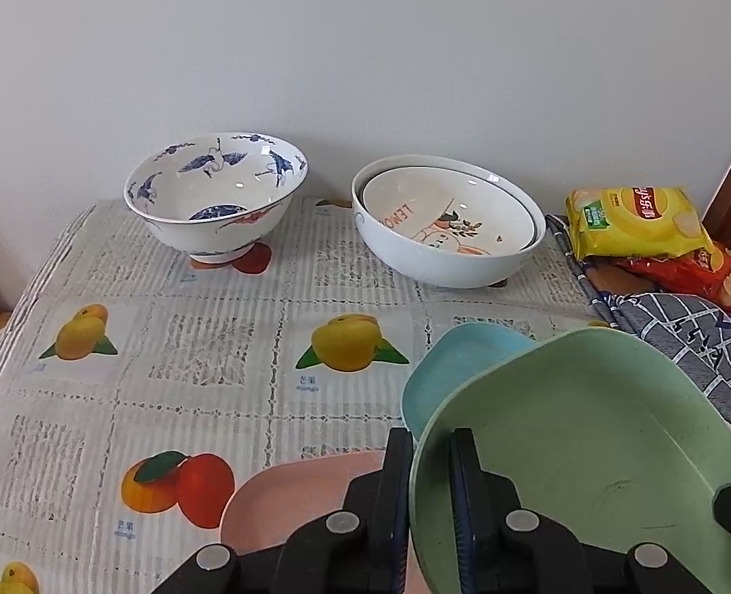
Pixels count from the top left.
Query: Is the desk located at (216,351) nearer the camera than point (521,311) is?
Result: Yes.
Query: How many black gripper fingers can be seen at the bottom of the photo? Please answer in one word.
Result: Two
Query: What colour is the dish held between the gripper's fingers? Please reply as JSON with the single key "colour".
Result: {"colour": "green"}
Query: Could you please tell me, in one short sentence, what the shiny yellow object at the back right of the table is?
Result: It is a bag of Lay's chips.
